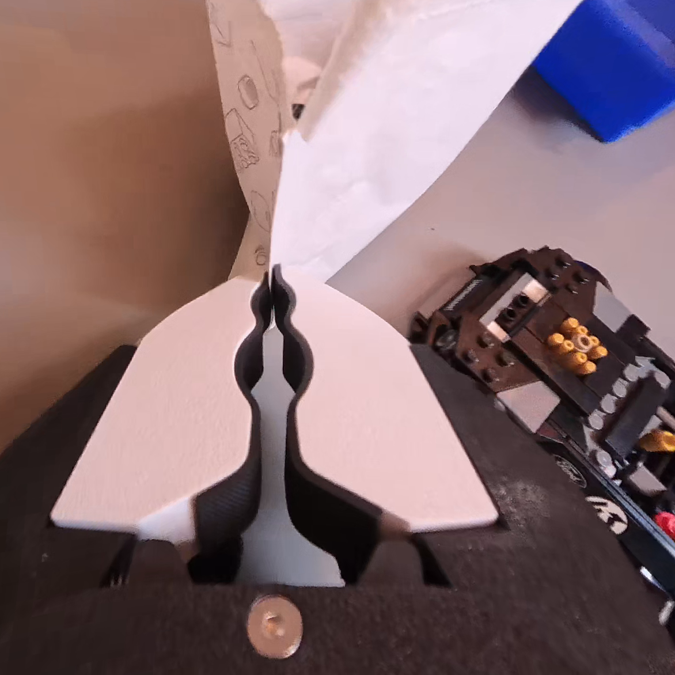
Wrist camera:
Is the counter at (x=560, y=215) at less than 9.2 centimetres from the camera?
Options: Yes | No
No
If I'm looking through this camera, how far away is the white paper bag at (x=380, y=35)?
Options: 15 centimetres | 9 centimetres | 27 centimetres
9 centimetres
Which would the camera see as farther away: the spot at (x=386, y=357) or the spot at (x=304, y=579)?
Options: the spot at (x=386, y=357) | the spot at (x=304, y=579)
the spot at (x=304, y=579)
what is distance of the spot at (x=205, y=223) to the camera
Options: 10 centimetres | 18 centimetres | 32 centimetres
18 centimetres
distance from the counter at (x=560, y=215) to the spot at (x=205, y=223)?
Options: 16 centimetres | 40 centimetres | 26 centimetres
16 centimetres
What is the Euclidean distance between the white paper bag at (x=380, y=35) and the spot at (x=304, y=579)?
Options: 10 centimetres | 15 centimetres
15 centimetres
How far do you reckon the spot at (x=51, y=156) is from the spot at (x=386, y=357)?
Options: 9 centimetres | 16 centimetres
16 centimetres
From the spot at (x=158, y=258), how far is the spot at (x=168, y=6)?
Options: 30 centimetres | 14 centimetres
14 centimetres
